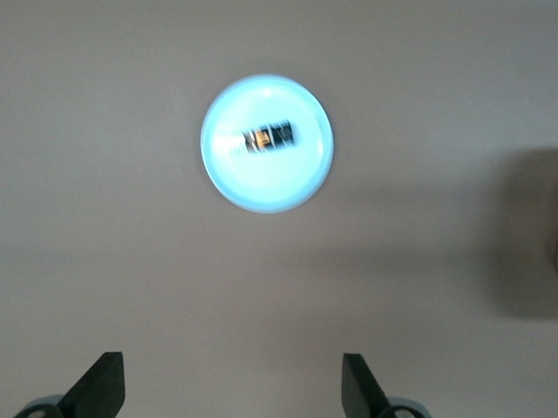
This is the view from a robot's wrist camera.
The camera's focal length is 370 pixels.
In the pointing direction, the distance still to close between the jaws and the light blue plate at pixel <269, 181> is 16 in.
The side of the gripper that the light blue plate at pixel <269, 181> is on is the right.
